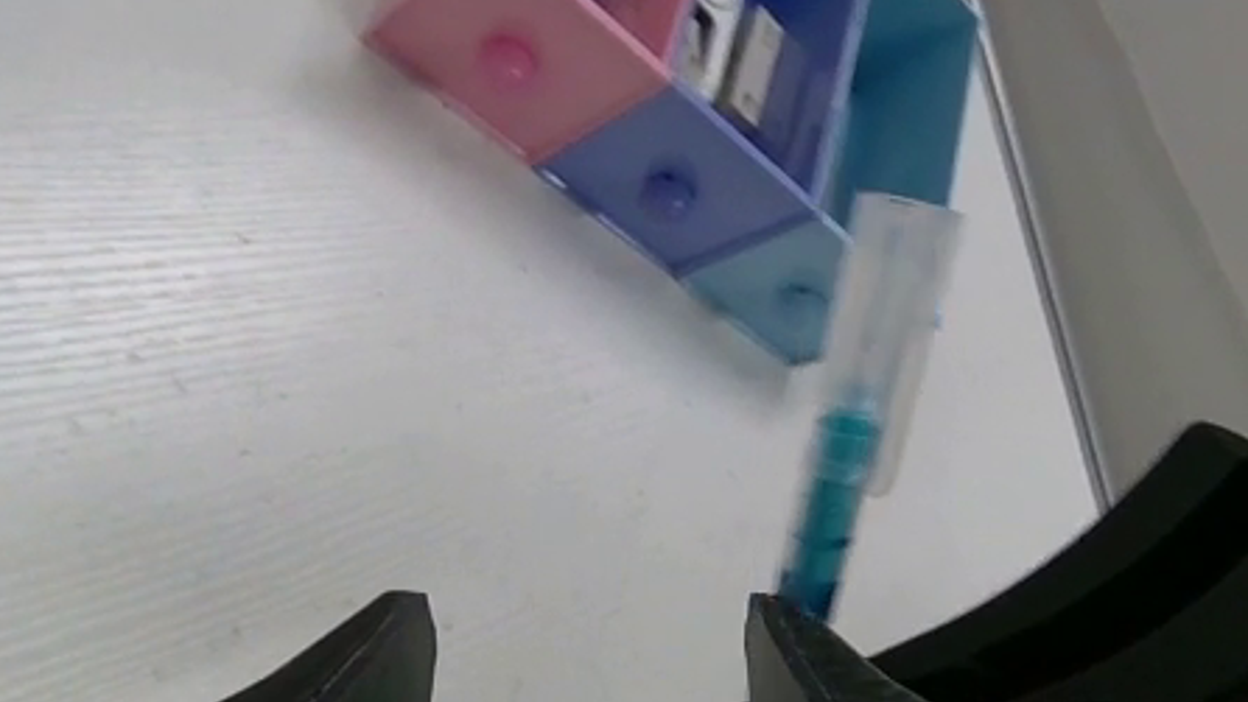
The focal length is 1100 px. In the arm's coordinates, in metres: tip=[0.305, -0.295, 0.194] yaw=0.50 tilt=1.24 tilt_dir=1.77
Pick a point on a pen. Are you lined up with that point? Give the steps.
Pen: at (891, 359)
Spot straight below the gripper: (153, 686)
Gap right in the picture: about 0.039 m
Gap up in the picture: about 0.038 m
Picture right, in the arm's axes = (cos(yaw), sin(yaw)) = (cos(0.50), sin(0.50)) = (0.878, 0.479)
Picture up, in the arm's axes = (-sin(yaw), cos(yaw)) = (-0.479, 0.878)
Move = gap right * picture right + gap up * picture up = 0.039 * (0.878, 0.479) + 0.038 * (-0.479, 0.878) = (0.016, 0.052) m
Target = tip + move = (0.305, -0.295) + (0.016, 0.052) = (0.321, -0.243) m
Distance to move = sqrt(0.016^2 + 0.052^2) = 0.054 m
Lined up (within 0.02 m)? 0.054 >= 0.02, so no
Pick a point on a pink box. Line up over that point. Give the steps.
Pink box: at (482, 18)
Spot straight below the gripper: (153, 686)
Gap right in the picture: about 0.064 m
Gap up in the picture: about 0.203 m
Picture right, in the arm's axes = (cos(yaw), sin(yaw)) = (cos(0.50), sin(0.50)) = (0.878, 0.479)
Picture up, in the arm's axes = (-sin(yaw), cos(yaw)) = (-0.479, 0.878)
Move = gap right * picture right + gap up * picture up = 0.064 * (0.878, 0.479) + 0.203 * (-0.479, 0.878) = (-0.041, 0.209) m
Target = tip + move = (0.305, -0.295) + (-0.041, 0.209) = (0.264, -0.086) m
Distance to move = sqrt((-0.041)^2 + 0.209^2) = 0.213 m
Lined up to begin with (within 0.02 m)? 0.213 >= 0.02, so no
